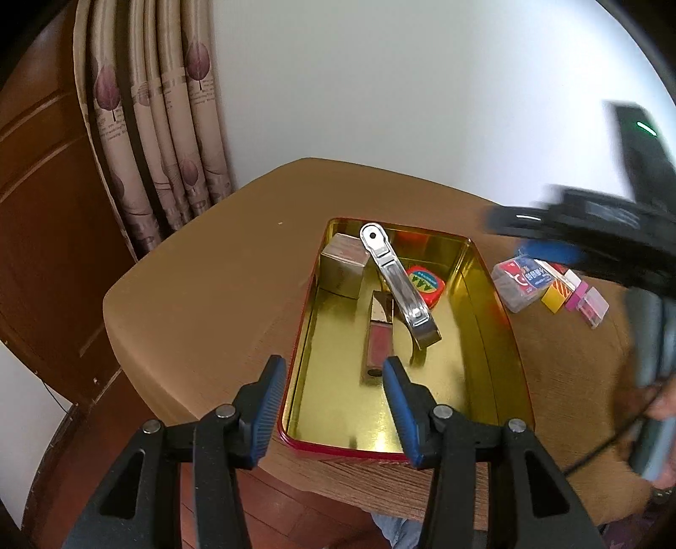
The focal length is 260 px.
Input: Would you say the spot at (170, 209) or the gold tin near (499, 338) is farther from the camera?
Output: The spot at (170, 209)
Input: Tell which is farther away: the spot at (314, 390) or the spot at (210, 140).
Output: The spot at (210, 140)
Input: Tell me the distance between the gold tin near (499, 338) and the spot at (551, 343).
Output: 4.8 inches
Input: Which of the spot at (350, 286) and the spot at (519, 410) is at the greater distance from the camera?
Output: The spot at (350, 286)
Input: depth from camera for the spot at (551, 343)
Output: 9.4 inches
